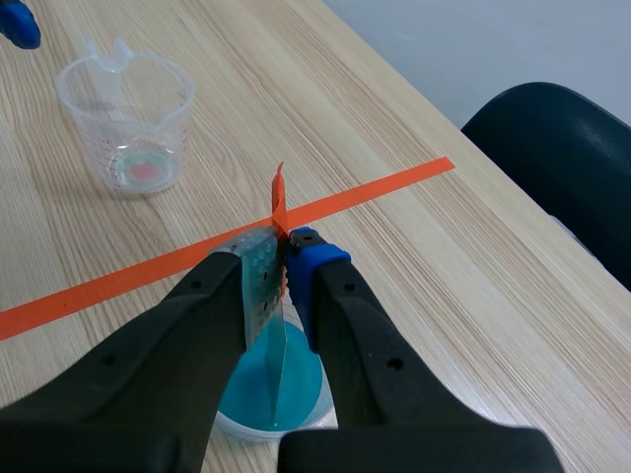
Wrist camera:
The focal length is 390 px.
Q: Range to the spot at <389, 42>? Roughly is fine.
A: about 90 centimeters
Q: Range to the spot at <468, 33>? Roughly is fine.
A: about 88 centimeters
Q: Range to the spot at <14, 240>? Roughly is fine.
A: about 29 centimeters
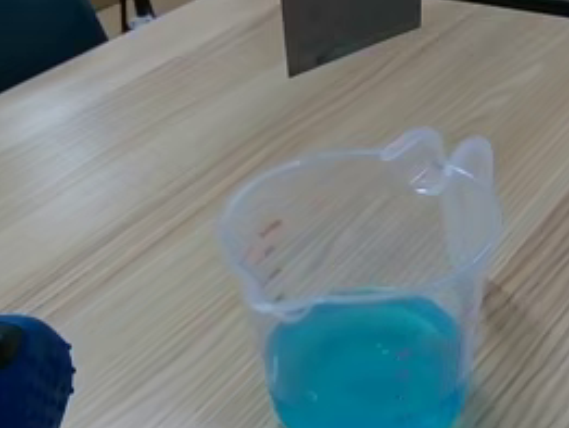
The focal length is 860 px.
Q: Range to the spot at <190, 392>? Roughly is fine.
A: about 35 centimeters
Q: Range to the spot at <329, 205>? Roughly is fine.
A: about 33 centimeters
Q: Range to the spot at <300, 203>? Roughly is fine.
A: about 32 centimeters
